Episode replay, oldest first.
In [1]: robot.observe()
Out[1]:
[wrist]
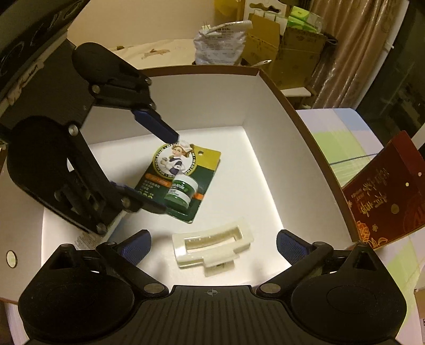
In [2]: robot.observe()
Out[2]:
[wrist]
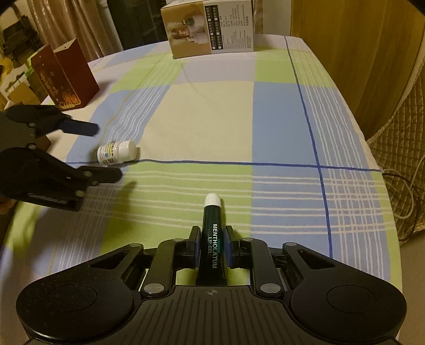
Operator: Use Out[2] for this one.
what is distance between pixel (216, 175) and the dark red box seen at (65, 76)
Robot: Roughly 36.0 centimetres in a straight line.
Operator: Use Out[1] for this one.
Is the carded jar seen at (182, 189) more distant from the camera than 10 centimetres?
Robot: yes
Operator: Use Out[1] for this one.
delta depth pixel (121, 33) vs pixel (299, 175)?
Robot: 81.6 centimetres.
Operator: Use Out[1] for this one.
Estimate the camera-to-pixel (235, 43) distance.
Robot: Pixel (235, 43) sits about 79.3 centimetres away.
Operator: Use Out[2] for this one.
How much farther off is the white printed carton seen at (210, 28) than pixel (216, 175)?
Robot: Roughly 11.0 centimetres.
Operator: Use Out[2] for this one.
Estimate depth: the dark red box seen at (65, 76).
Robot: Estimated at 27.0 centimetres.
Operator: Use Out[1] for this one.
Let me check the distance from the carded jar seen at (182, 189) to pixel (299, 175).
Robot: My estimate is 12.9 centimetres.
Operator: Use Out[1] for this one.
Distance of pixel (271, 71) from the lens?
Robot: 82.8 centimetres or so.
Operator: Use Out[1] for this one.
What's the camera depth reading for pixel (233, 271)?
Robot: Maybe 19.8 centimetres.
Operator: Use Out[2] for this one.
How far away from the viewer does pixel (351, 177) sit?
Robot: Around 17.8 centimetres.
